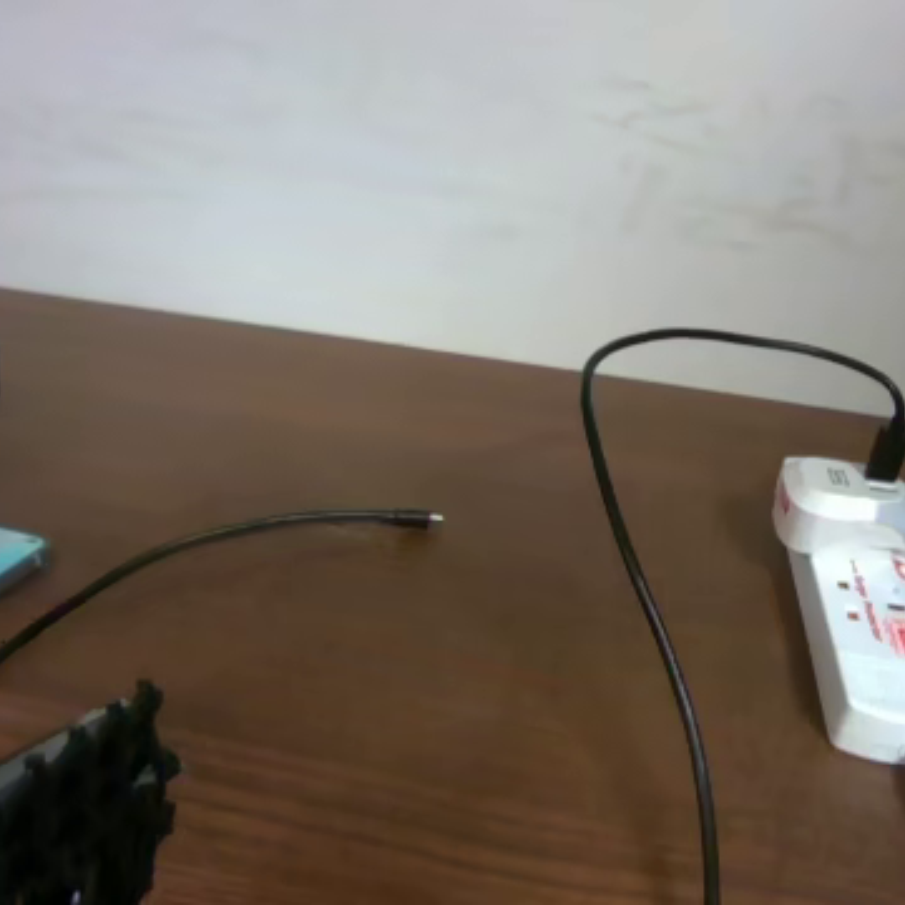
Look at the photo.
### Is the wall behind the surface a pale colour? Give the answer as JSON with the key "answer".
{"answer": "yes"}

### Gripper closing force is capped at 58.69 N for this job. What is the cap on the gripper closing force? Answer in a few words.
58.69 N

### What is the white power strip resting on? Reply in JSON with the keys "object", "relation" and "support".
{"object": "white power strip", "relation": "on", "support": "brown wooden surface"}

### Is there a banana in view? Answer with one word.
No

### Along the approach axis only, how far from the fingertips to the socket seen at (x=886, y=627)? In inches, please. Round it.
9 inches

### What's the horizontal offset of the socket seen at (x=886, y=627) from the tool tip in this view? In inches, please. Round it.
6 inches right

